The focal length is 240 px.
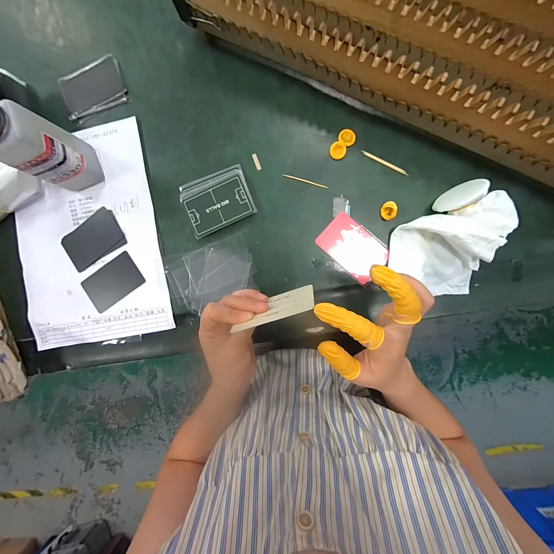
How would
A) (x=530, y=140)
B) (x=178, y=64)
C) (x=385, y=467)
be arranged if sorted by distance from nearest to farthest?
(x=385, y=467), (x=530, y=140), (x=178, y=64)

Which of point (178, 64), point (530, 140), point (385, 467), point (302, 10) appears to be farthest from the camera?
point (178, 64)

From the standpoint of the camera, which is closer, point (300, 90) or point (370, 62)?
point (370, 62)

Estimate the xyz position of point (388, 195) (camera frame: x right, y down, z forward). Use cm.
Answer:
(14.3, -10.4, 30.9)

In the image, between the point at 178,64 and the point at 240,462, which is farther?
the point at 178,64

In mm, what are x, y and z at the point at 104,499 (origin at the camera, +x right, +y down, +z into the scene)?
(-851, 1094, 1190)

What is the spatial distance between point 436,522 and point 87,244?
481 mm

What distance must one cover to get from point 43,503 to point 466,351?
2114mm

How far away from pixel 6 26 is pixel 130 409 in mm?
1355

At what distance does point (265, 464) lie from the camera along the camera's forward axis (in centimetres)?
24.3

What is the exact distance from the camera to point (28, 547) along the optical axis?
3.768ft

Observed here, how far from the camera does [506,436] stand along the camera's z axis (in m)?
1.014

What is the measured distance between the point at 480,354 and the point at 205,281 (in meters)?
1.212

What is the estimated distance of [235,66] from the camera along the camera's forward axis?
321mm

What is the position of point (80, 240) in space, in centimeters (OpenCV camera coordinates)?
(-28.3, -5.2, 34.7)

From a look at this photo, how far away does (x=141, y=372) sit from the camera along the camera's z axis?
1176 millimetres

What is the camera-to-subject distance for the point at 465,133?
0.263 m

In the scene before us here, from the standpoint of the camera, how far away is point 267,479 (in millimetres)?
231

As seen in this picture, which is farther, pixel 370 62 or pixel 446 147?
pixel 446 147

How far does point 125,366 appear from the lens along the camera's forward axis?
1.184 meters

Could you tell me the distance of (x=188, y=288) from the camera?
33.4 centimetres

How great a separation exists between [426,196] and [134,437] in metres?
1.534

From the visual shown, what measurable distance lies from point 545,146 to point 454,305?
18.6cm
